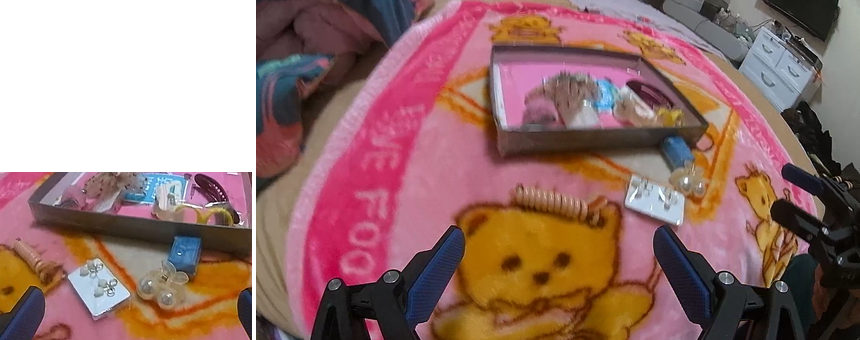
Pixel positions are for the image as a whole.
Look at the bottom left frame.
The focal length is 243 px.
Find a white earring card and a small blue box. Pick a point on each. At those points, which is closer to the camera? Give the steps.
White earring card: at (100, 289), depth ≈ 22.2 cm
Small blue box: at (185, 253), depth ≈ 24.5 cm
Comparison: 22.2 < 24.5
Closer: white earring card
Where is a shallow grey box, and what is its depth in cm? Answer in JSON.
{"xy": [143, 231], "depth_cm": 28.2}
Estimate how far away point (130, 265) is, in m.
0.267
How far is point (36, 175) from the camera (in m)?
0.468
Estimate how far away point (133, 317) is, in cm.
21.3
